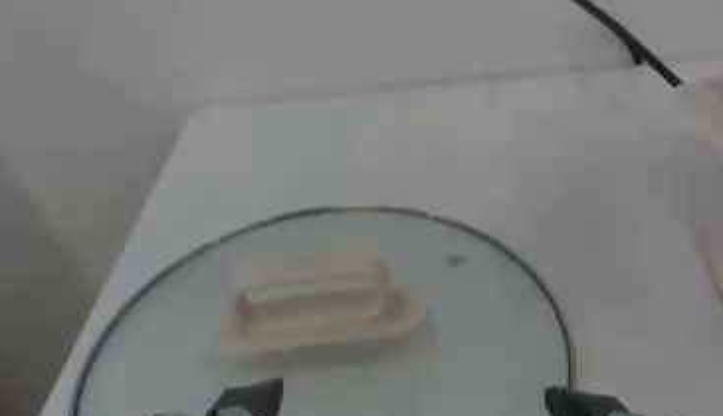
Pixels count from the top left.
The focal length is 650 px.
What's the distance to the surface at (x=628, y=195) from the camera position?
The depth is 47.6 cm.

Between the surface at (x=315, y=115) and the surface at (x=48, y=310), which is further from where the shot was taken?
The surface at (x=48, y=310) is deeper.

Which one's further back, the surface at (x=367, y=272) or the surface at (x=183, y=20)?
The surface at (x=183, y=20) is the farther one.

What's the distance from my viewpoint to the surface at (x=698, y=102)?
Estimated at 32.9 cm.

